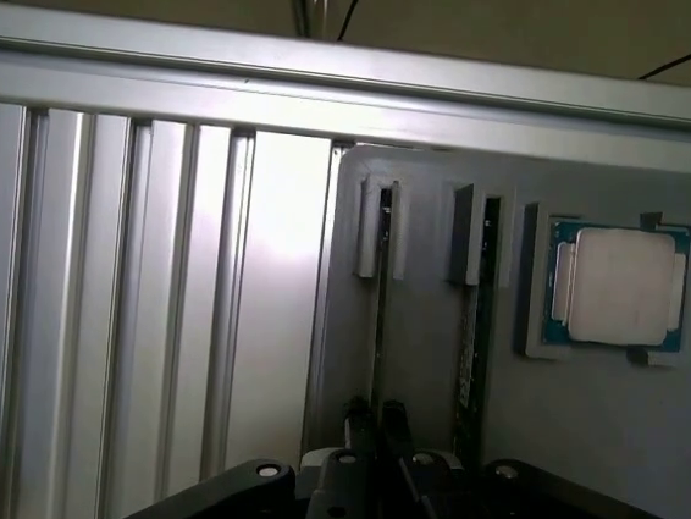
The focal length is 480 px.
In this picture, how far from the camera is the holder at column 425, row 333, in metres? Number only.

0.175

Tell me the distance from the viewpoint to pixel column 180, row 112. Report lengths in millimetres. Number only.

186

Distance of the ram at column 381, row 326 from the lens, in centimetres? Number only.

17.4

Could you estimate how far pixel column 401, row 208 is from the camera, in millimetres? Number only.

172

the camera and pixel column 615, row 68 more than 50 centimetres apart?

Yep.

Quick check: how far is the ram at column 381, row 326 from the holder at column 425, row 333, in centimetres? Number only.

1.7

